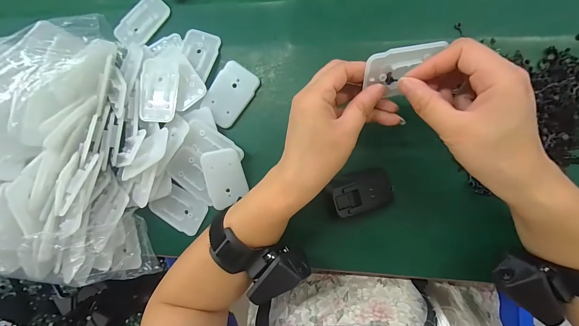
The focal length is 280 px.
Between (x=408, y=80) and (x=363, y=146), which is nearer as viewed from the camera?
(x=408, y=80)

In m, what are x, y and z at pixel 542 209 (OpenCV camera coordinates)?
(0.173, 0.032, 0.194)

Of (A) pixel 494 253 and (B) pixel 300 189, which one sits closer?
(B) pixel 300 189

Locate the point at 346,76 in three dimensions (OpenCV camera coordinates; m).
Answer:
(0.045, -0.069, 0.225)

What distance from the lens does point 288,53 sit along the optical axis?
1.041ft

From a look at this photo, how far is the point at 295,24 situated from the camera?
12.45 inches

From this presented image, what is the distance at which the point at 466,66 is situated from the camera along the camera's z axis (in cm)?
19.7

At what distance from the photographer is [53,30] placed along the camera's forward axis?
0.287 metres

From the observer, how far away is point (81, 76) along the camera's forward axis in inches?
11.20

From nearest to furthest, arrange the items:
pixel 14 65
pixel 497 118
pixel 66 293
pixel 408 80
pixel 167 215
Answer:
1. pixel 497 118
2. pixel 408 80
3. pixel 14 65
4. pixel 167 215
5. pixel 66 293

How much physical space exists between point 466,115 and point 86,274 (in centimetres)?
40.5

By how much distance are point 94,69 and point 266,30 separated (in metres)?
0.183

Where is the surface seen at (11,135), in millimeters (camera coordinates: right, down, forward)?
(-273, -27, 279)

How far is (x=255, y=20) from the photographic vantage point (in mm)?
323

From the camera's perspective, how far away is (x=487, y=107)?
7.40 inches

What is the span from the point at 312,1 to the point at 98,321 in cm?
61.5

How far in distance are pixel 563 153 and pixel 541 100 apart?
0.183 feet

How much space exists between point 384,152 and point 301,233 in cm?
12.5

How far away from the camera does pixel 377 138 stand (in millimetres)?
303

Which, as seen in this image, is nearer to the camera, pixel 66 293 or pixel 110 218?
pixel 110 218

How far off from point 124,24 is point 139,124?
0.120 m

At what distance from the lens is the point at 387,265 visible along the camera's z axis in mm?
306

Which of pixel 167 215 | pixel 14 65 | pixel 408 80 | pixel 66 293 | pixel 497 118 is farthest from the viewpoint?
pixel 66 293
